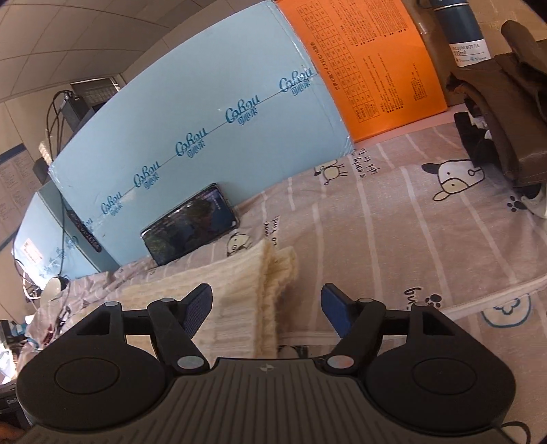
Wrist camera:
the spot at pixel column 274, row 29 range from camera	27.9cm
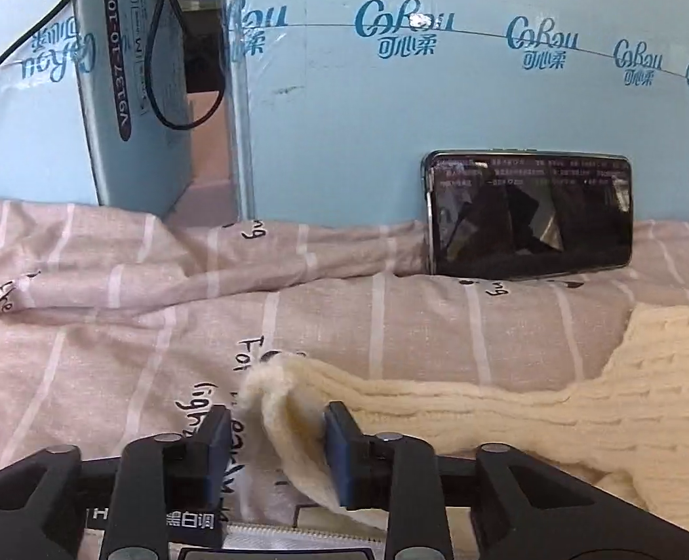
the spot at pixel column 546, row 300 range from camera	23.0cm
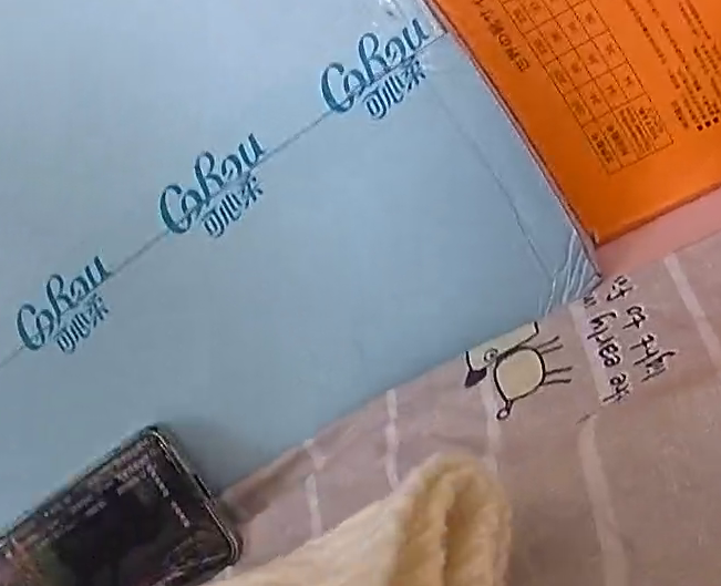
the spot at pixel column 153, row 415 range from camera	36.3cm
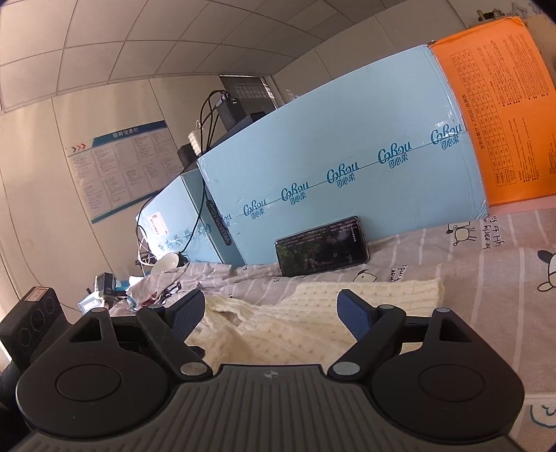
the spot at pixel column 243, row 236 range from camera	51.7cm
